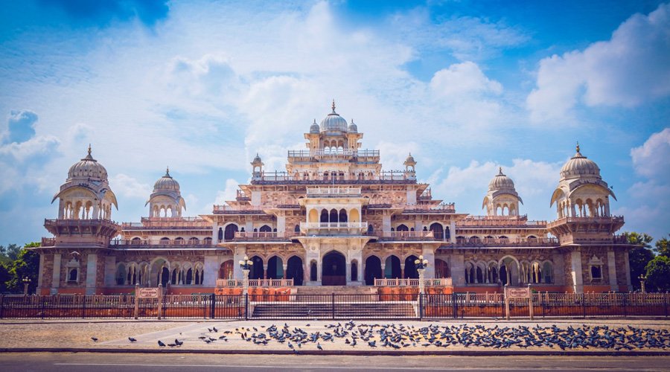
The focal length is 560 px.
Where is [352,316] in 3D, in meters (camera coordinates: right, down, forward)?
(0.89, 6.62, 28.19)

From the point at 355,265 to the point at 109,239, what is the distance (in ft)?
74.1

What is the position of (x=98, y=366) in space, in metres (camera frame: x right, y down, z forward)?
(-5.88, 4.49, 13.84)

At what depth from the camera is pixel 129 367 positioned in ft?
44.6

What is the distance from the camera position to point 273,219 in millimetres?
48375

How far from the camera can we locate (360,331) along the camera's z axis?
63.3ft

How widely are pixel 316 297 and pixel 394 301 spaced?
5.09m

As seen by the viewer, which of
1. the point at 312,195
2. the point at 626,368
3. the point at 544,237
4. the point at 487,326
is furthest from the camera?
the point at 544,237

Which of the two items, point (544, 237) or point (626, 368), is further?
point (544, 237)

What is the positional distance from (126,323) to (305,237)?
1933 centimetres

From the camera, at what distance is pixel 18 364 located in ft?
46.6

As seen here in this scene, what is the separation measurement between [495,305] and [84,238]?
34.8m

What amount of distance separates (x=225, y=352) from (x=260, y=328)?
6.11m

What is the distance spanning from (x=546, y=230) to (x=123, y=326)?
41.2 m

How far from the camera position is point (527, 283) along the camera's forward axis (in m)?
49.3

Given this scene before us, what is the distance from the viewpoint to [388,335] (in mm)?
18438

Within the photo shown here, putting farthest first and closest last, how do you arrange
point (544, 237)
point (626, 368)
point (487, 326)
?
1. point (544, 237)
2. point (487, 326)
3. point (626, 368)

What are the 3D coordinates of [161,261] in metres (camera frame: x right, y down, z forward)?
(-15.81, 6.87, 50.59)

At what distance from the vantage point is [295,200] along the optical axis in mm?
49156

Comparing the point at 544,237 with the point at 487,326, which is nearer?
the point at 487,326

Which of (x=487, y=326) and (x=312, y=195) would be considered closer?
(x=487, y=326)

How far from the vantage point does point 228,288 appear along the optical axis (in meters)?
39.4

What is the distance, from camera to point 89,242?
46969 millimetres
